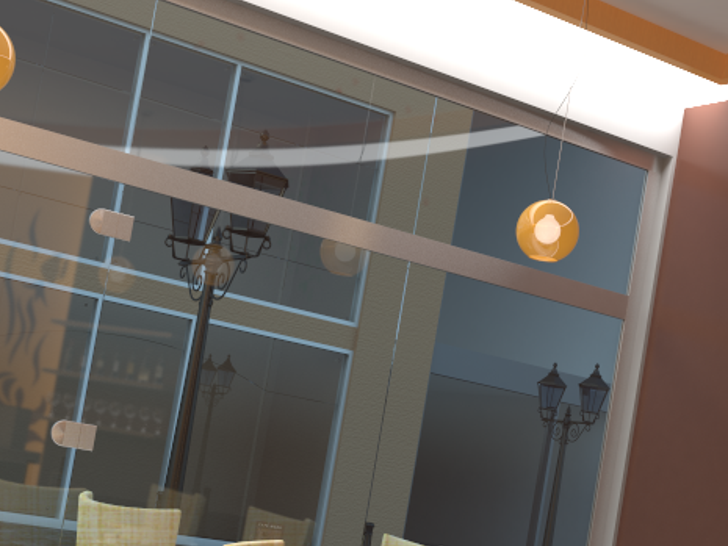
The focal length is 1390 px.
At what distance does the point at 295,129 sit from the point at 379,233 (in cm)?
71

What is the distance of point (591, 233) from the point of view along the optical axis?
8064 mm

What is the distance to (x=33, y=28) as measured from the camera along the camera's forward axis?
637cm

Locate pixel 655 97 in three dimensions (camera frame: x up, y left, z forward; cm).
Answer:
(101, -170, 824)

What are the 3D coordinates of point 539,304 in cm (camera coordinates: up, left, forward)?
(-18, -99, 785)

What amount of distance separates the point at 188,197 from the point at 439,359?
5.48 feet

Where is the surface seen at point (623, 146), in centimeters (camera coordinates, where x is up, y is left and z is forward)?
(73, -151, 820)

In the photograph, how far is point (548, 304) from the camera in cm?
789

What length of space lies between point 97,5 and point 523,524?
3.60 meters

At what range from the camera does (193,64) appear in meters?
6.78

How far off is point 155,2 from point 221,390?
1.87 metres

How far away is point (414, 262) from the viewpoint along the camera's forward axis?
7401 millimetres

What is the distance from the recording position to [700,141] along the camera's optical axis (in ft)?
26.8

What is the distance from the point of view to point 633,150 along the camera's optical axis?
8.24 metres

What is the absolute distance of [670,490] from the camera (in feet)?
25.3

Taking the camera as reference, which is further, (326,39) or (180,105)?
(326,39)

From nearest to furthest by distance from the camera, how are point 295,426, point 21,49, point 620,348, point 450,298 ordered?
point 21,49
point 295,426
point 450,298
point 620,348

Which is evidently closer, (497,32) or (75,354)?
(75,354)

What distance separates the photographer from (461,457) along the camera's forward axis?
7.53 m

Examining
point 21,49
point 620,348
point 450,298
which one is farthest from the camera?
point 620,348

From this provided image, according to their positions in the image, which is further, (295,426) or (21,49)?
(295,426)

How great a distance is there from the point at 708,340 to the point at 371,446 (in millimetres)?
2018

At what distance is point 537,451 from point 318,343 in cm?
156
